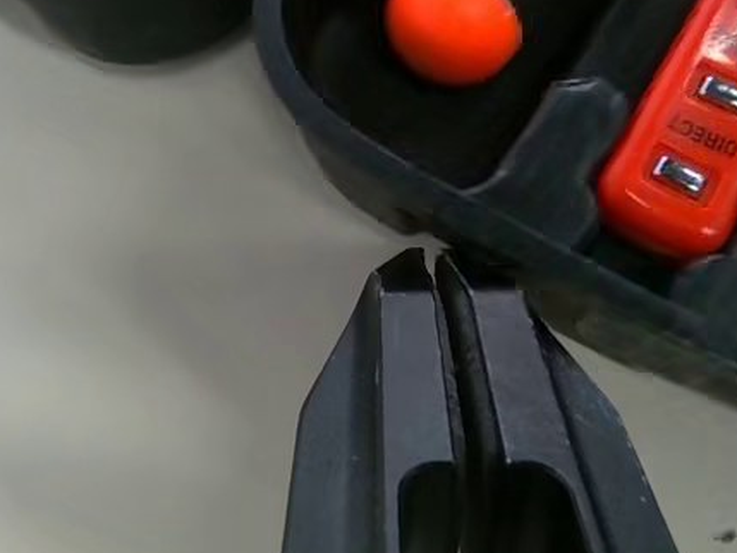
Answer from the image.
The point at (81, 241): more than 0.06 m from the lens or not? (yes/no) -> yes
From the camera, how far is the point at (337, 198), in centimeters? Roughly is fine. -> approximately 11 cm
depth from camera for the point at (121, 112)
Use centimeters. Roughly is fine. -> approximately 12 cm
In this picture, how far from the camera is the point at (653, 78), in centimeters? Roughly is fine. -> approximately 10 cm
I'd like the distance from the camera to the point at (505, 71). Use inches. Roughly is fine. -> approximately 4 in
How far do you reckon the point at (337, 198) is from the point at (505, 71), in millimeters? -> approximately 33 mm
